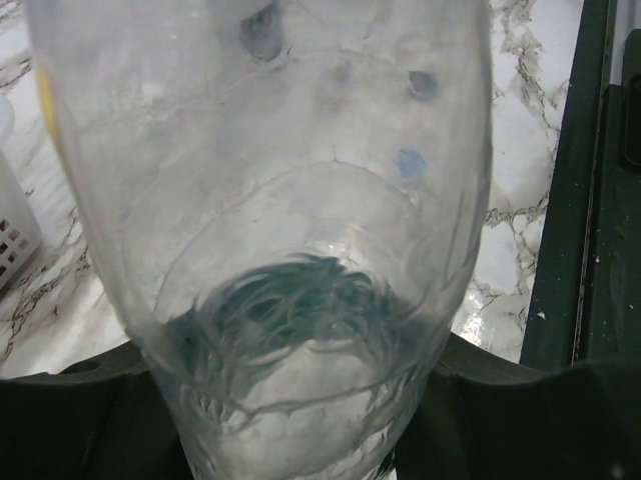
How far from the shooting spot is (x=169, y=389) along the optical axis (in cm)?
8.4

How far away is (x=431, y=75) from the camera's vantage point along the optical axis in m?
0.365

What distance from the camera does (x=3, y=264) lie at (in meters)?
0.248

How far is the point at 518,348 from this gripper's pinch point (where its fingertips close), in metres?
0.167

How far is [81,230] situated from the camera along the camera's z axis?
28.9 cm

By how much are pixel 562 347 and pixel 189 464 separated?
9.72 inches

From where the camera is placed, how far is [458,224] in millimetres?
292

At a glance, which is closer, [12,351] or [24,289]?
[12,351]

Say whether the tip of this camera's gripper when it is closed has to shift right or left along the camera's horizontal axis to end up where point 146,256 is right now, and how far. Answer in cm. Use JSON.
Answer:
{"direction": "left", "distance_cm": 11.8}

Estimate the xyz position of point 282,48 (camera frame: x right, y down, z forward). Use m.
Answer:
(-0.036, -0.173, 0.344)

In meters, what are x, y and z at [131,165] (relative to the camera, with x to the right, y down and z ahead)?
(-0.153, -0.063, 0.311)

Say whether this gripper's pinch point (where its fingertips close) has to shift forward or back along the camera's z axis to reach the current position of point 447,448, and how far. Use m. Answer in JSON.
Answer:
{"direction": "back", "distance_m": 0.084}

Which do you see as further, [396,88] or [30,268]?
[396,88]

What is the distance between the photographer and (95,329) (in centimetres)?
25.1

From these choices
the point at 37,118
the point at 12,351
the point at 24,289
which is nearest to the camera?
the point at 12,351

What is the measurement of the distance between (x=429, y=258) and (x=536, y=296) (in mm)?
76

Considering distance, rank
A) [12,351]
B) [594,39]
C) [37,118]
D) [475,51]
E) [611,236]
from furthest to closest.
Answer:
[594,39] > [475,51] > [37,118] > [611,236] > [12,351]

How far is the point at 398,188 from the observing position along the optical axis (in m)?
0.306

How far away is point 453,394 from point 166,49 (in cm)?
36.7

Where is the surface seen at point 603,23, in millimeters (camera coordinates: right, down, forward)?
(306, -242, 424)

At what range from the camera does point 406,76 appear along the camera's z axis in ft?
1.192

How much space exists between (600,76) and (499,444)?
0.457 meters

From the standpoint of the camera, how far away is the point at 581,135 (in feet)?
1.126

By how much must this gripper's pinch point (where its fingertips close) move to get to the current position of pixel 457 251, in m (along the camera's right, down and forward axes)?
(0.102, -0.014, 0.131)

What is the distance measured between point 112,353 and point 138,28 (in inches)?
13.91

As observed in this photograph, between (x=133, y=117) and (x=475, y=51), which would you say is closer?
(x=133, y=117)

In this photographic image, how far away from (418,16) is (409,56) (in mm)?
53
